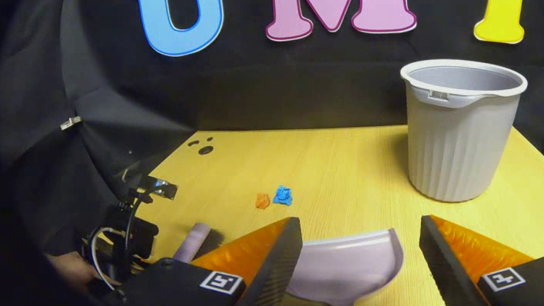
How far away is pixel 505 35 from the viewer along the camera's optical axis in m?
0.337

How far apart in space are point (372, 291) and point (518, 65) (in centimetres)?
72.5

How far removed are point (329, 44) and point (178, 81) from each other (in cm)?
49.5

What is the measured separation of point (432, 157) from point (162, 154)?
88.9 centimetres

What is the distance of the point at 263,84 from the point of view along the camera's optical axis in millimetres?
659

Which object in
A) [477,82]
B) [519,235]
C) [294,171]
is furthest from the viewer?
[294,171]

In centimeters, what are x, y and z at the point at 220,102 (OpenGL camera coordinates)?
(-16.5, 16.7, -74.4)

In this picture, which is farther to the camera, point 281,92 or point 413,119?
point 281,92

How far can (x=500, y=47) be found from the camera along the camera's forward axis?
14.33 inches

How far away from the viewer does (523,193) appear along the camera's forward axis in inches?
11.09

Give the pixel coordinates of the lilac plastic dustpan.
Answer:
(345, 265)

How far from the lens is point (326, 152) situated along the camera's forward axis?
61.6cm

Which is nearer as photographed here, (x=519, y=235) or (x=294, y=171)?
(x=519, y=235)

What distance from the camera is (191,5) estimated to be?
536 mm

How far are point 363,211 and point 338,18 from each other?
479 mm

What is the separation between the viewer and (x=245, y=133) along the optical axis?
80.5 centimetres

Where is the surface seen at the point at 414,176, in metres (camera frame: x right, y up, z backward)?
(0.264, -0.059, -0.410)

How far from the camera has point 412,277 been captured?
27.3cm
